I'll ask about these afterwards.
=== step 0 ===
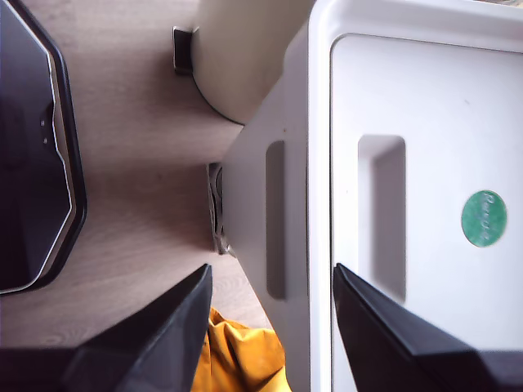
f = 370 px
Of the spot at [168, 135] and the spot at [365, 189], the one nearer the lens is the spot at [365, 189].
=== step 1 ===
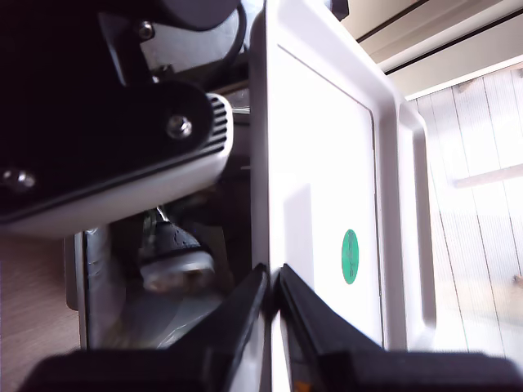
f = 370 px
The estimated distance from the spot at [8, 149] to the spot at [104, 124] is 2.5 cm.
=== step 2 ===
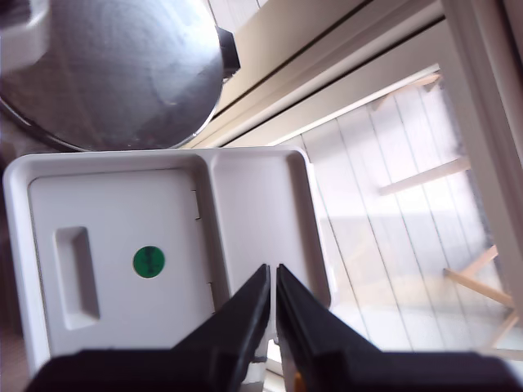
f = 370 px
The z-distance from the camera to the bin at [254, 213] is 51.3 cm.
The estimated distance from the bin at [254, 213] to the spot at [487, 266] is 34.8 cm.
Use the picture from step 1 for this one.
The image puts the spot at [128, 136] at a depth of 10.1 cm.
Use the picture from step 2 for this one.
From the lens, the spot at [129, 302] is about 40.7 cm away.
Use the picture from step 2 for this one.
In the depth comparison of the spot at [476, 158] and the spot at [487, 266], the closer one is the spot at [476, 158].
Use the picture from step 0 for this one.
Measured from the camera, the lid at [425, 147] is 22.5 cm away.
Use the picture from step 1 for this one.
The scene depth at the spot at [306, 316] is 9.2 cm.
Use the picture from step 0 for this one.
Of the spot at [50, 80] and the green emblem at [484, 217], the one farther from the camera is the spot at [50, 80].
